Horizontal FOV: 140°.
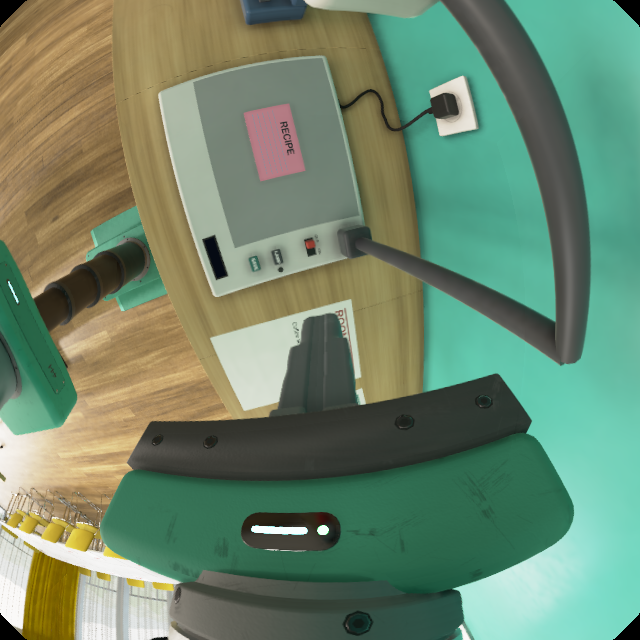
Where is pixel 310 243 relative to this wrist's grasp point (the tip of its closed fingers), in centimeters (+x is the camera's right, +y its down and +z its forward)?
(-1.8, -13.3, 27.1)

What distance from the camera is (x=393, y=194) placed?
1.504 feet

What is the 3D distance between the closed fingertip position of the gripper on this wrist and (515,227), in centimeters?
30.9

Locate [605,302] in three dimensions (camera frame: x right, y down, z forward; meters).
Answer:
(0.306, -0.019, 0.159)

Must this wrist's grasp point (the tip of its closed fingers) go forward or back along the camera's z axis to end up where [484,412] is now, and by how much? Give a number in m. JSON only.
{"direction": "back", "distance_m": 0.102}

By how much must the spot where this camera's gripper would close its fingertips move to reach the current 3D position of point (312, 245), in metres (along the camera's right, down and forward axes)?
(-0.015, -0.130, 0.273)

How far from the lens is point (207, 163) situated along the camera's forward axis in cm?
34.1

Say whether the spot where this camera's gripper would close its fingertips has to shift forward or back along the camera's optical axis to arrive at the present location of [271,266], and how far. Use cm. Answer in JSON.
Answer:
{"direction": "forward", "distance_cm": 28.8}

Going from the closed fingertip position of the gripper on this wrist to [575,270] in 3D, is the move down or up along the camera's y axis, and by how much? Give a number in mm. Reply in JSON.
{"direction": "up", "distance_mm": 26}

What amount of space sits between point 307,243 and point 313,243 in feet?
0.03

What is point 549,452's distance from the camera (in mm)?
262

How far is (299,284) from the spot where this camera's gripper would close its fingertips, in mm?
350

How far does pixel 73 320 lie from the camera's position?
1.12 meters

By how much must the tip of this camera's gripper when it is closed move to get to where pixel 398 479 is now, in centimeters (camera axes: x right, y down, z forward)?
(1.3, 2.5, -11.0)

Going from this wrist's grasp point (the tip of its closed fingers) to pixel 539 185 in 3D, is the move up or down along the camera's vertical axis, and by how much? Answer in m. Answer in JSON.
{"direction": "up", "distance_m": 0.055}

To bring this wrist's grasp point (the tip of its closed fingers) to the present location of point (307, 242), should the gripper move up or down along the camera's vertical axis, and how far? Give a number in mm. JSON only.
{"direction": "up", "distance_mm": 135}

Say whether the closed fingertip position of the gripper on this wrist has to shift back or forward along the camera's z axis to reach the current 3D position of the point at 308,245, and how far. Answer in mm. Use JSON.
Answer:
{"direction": "forward", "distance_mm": 272}

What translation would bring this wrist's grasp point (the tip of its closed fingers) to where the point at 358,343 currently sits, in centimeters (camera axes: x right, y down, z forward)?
(8.5, 4.7, 43.0)

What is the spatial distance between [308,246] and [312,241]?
11 mm
